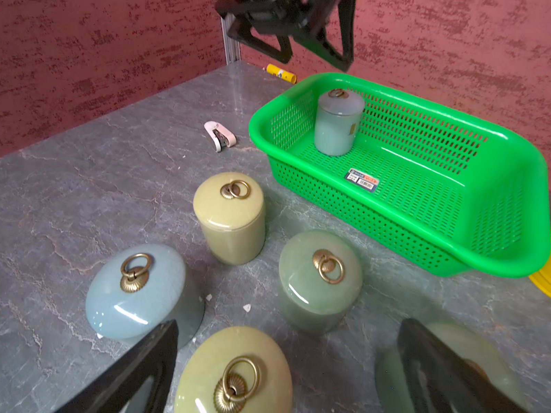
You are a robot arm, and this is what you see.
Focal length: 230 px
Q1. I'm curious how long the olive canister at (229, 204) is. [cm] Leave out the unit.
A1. 11.0

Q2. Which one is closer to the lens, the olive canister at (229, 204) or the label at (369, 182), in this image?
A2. olive canister

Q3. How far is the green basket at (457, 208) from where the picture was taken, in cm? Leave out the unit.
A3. 37.9

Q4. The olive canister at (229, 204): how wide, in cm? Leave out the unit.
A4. 7.2

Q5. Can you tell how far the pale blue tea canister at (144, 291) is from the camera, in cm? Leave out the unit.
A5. 19.3

